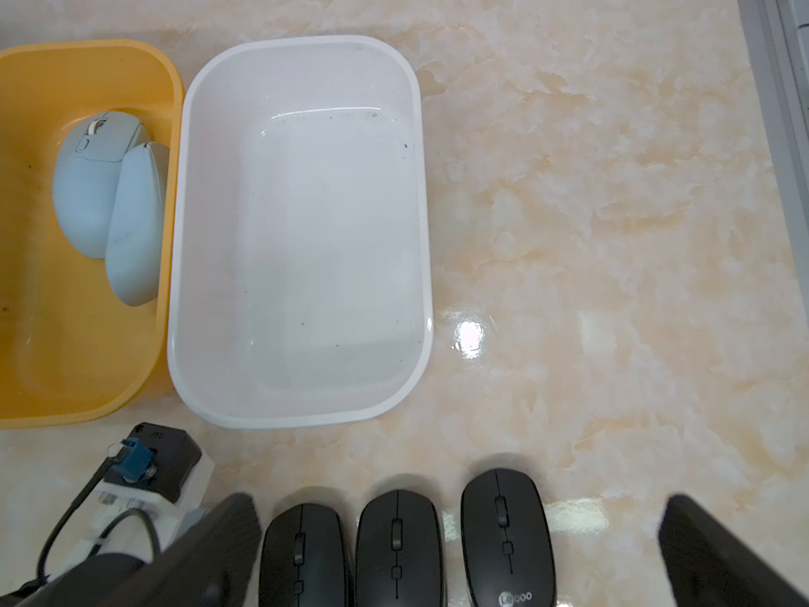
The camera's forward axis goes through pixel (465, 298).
Could you estimate how far the black mouse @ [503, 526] is from the gripper's fingertips in each direction? Please give signed x, y, z in centimetres, where the axes are x right, y down, z forward.
(2.9, 9.6, 18.0)
If the camera's axes are x right, y down, z forward, what are the coordinates of the black mice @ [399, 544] relative to the camera, in centimetres?
(-3.9, 15.6, 27.3)
